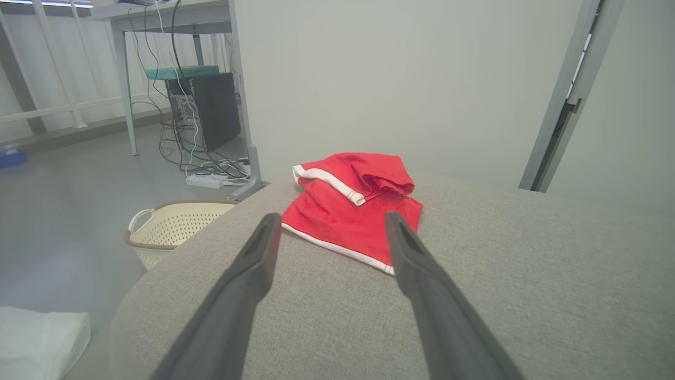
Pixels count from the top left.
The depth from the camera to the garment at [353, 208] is 0.34 m.
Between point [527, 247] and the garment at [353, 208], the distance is 0.21 m.
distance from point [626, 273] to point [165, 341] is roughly 0.47 m
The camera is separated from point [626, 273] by 0.26 m.
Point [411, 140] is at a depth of 0.81 m.
